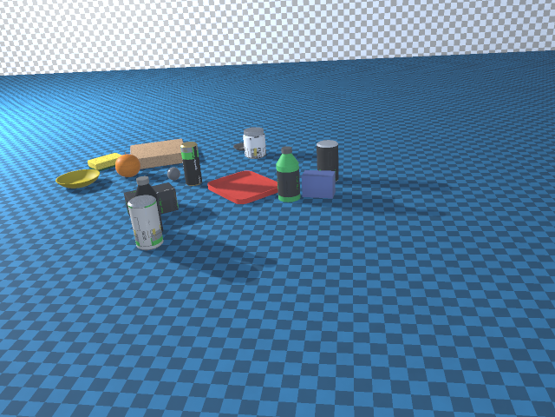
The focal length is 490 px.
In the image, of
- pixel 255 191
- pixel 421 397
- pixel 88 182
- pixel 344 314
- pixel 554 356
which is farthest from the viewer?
pixel 88 182

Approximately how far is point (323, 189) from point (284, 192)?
0.378 ft

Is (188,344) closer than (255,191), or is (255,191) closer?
(188,344)

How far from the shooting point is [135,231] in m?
1.18

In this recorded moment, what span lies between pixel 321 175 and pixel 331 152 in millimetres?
107

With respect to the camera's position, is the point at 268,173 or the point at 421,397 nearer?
the point at 421,397

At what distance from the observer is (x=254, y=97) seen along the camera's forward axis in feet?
9.07

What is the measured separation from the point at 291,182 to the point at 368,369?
69.3 centimetres

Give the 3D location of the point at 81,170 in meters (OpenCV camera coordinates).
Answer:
(-0.678, -0.131, 1.700)

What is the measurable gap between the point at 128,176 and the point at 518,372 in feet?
4.32

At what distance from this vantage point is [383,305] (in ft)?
3.07

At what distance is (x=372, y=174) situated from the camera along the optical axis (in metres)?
1.57

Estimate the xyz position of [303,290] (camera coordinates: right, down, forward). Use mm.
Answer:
(52, 167, 999)

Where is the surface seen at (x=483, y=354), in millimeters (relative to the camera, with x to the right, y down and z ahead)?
(336, 238, 799)

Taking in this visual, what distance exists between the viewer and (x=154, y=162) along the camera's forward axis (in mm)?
1763

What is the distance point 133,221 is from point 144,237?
0.05m

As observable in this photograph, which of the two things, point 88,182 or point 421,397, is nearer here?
point 421,397

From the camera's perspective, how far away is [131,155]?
65.54 inches

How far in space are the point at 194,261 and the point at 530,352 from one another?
69.8cm

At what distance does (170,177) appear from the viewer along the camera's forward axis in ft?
5.29

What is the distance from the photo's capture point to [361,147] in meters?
1.83

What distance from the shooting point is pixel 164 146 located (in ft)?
6.11

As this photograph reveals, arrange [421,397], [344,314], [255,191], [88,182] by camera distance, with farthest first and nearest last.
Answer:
[88,182]
[255,191]
[344,314]
[421,397]
